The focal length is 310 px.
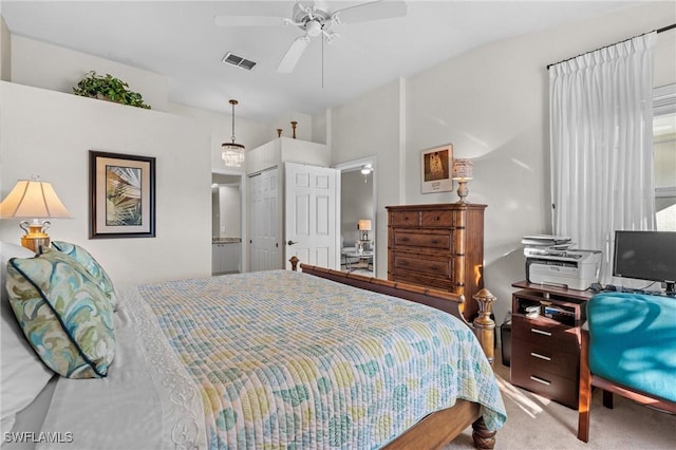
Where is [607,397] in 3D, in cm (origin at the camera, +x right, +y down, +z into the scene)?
(175, 112, 203)

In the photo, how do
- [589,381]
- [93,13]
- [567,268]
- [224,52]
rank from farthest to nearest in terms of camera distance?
[224,52] > [93,13] > [567,268] > [589,381]

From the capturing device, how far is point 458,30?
9.62ft

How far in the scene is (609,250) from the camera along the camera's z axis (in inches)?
94.2

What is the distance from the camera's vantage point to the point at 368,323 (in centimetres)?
137

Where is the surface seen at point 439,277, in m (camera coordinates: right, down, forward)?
(0.98, 0.50, 3.01)

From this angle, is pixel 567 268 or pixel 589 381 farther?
pixel 567 268

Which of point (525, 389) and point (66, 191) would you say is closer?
point (525, 389)

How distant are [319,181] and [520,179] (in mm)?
2665

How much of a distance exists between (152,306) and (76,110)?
2.48m

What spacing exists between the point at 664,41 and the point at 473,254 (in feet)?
6.70

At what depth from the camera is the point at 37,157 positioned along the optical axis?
2770 millimetres

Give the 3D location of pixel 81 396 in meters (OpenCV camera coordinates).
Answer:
(-0.67, 0.45, 0.82)

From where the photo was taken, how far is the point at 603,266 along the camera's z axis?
95.0 inches

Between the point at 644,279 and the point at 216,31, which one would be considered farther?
the point at 216,31

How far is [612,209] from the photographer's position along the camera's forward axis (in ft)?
7.79

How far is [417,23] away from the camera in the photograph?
2.83 m

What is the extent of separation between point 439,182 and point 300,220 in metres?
2.00

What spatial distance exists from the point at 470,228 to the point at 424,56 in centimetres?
195

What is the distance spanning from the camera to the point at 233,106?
15.8ft

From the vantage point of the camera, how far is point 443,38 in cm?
307

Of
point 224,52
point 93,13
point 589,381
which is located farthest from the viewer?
point 224,52

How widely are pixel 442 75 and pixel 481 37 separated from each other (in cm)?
58
